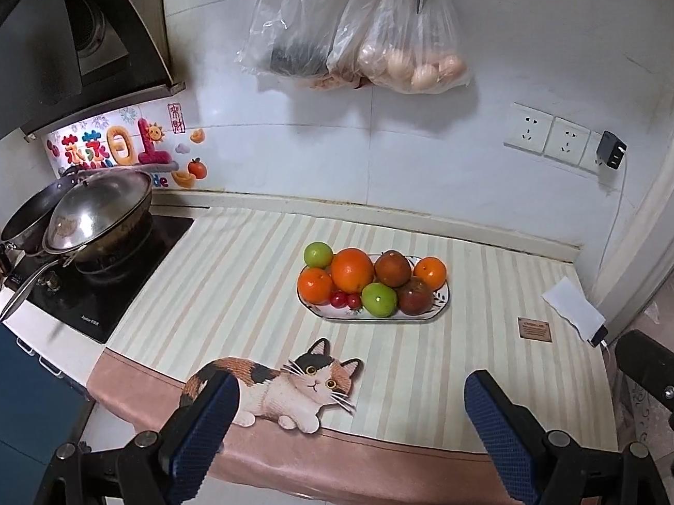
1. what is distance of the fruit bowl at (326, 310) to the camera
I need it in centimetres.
Maybe 54.7 cm.
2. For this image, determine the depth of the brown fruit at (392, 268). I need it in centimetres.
50.2 cm or so.
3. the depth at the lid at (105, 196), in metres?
Close to 0.523 m.
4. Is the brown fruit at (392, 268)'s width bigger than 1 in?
Yes.
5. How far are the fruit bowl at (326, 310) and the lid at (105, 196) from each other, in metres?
About 0.552 m.
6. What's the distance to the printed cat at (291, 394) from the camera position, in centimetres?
Close to 45.3 cm.
